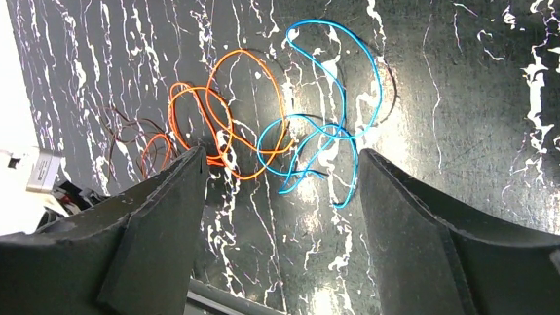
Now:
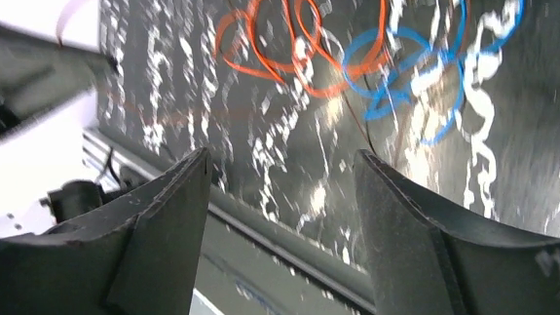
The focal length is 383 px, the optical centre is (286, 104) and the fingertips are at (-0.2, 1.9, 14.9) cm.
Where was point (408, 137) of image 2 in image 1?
[329, 203]
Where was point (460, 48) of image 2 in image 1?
[346, 121]
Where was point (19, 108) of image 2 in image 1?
out of view
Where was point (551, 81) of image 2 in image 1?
[422, 141]
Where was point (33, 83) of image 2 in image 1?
out of view
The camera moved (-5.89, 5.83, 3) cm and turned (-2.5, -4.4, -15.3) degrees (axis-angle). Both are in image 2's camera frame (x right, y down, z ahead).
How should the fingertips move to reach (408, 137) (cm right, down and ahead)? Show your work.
In image 1: (329, 203)
Lens distortion: small
With the camera's turn undone = (329, 203) rotated by (2.5, 4.4, 15.3) degrees = (333, 198)
Parallax in x = 333 - 408 = -75 px
Pixels from centre = 333 - 286 = 47 px
Depth = (focal length * move right - pixels from centre * move ahead) / parallax = (383 * (-5.89) - 47 * 3) / (-75) = (-2255.87 - 141) / (-75) = -2396.87 / (-75) = 32.0 cm
Right of the camera = (x - centre x) * depth / focal length = (408 - 286) * 32.0 / 383 = 10.2 cm
Down from the camera = (y - centre y) * depth / focal length = (137 - 104) * 32.0 / 383 = 2.8 cm
From the fingertips = (right, down, depth) - fingertips = (10.2, 2.8, 32.0) - (-0.2, 1.9, 14.9) = (10.4, 0.9, 17.1) cm
Would closing now pinch that exact spot? no
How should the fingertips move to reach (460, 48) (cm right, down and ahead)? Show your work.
In image 1: (346, 121)
Lens distortion: small
With the camera's turn undone = (346, 121) rotated by (2.5, 4.4, 15.3) degrees = (372, 124)
Parallax in x = 372 - 460 = -88 px
Pixels from centre = 372 - 286 = 86 px
Depth = (focal length * move right - pixels from centre * move ahead) / parallax = (383 * (-5.89) - 86 * 3) / (-88) = (-2255.87 - 258) / (-88) = -2513.87 / (-88) = 28.6 cm
Right of the camera = (x - centre x) * depth / focal length = (460 - 286) * 28.6 / 383 = 13.0 cm
Down from the camera = (y - centre y) * depth / focal length = (48 - 104) * 28.6 / 383 = -4.2 cm
From the fingertips = (right, down, depth) - fingertips = (13.0, -4.2, 28.6) - (-0.2, 1.9, 14.9) = (13.2, -6.1, 13.7) cm
Would closing now pinch that exact spot? no
